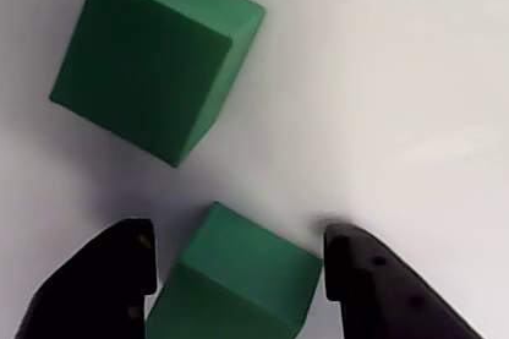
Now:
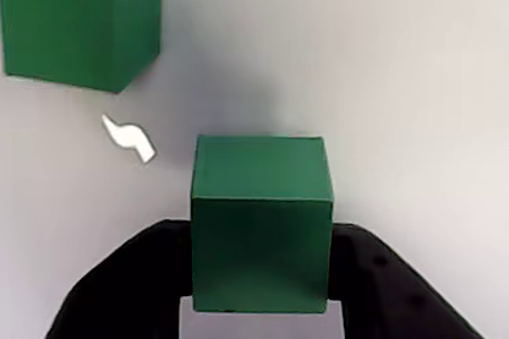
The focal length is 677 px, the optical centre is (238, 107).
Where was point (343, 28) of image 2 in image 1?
[418, 161]
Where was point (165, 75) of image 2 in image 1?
[212, 147]
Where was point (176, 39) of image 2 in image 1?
[240, 115]
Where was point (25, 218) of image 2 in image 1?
out of view
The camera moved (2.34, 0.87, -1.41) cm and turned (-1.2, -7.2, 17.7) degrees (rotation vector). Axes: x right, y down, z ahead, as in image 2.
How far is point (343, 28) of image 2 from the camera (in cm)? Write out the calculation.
In image 1: (418, 161)
Lens distortion: too large to triangulate
Depth by eye ≈ 11.1 cm
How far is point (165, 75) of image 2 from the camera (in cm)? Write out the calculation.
In image 1: (212, 147)
Lens distortion: small
Corrected for the turn = (212, 147) rotated by (1.2, 7.2, -17.7) degrees = (307, 126)
Parallax in x = 307 − 165 = 142 px
Pixels from centre = 307 − 238 = 69 px
Depth = (focal length × move right − pixels from centre × move ahead) ÷ parallax = (677 × 2.34 − 69 × (-1.41)) ÷ 142 = (1584.18 − (-97.29)) ÷ 142 = 1681.47 ÷ 142 = 11.8 cm
